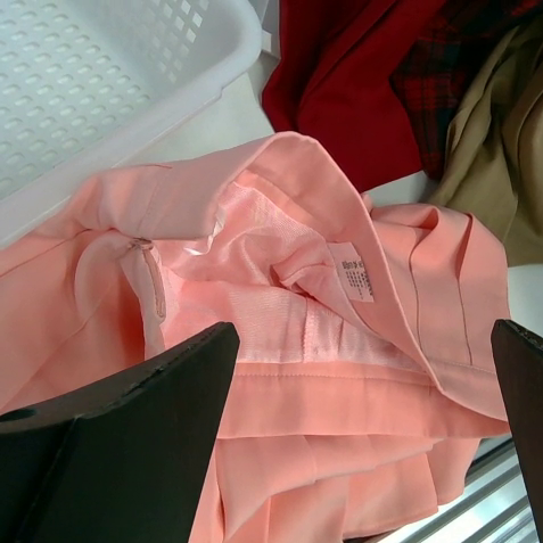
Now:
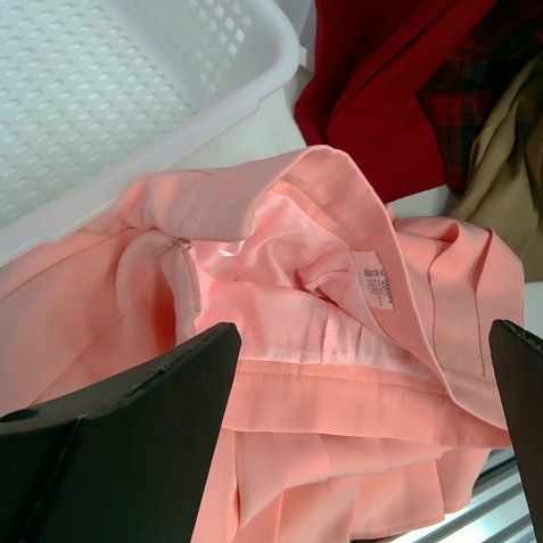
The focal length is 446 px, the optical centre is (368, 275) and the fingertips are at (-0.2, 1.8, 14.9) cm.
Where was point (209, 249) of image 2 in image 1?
[176, 248]
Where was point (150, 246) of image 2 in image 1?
[109, 248]
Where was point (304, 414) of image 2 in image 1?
[287, 416]
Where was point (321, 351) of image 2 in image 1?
[302, 349]
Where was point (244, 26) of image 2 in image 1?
[201, 10]
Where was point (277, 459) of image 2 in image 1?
[261, 465]
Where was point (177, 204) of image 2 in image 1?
[134, 202]
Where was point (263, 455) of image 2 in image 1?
[246, 462]
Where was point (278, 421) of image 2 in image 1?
[260, 425]
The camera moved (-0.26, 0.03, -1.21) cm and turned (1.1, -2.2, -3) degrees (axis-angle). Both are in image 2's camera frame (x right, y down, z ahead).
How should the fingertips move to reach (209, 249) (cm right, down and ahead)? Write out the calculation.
In image 1: (176, 248)
Lens distortion: small, but the point shifts too little to triangulate reliably
Estimated depth ~ 27.1 cm
Right of the camera = (x - centre x) * depth / focal length = (209 - 368) * 27.1 / 446 = -9.7 cm
Down from the camera = (y - centre y) * depth / focal length = (249 - 275) * 27.1 / 446 = -1.6 cm
Offset = (right, down, depth) - fingertips = (-9.7, -1.6, 27.1) - (-0.2, 1.8, 14.9) = (-9.5, -3.4, 12.2) cm
Between the fingers? no
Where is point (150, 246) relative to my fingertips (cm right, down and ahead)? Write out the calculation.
In image 1: (109, 248)
Lens distortion: small
With the camera's turn undone = (109, 248) rotated by (-1.1, 2.2, 3) degrees = (133, 244)
Disparity in x = 133 - 150 = -17 px
Pixels from centre = 133 - 368 = -235 px
Depth = (focal length * move right - pixels from centre * move ahead) / disparity = (446 * (-0.26) - (-235) * (-1.21)) / (-17) = (-115.96 - 284.35) / (-17) = -400.31 / (-17) = 23.5 cm
Right of the camera = (x - centre x) * depth / focal length = (150 - 368) * 23.5 / 446 = -11.5 cm
Down from the camera = (y - centre y) * depth / focal length = (246 - 275) * 23.5 / 446 = -1.5 cm
Offset = (right, down, depth) - fingertips = (-11.5, -1.5, 23.5) - (-0.2, 1.8, 14.9) = (-11.3, -3.3, 8.6) cm
Between the fingers? no
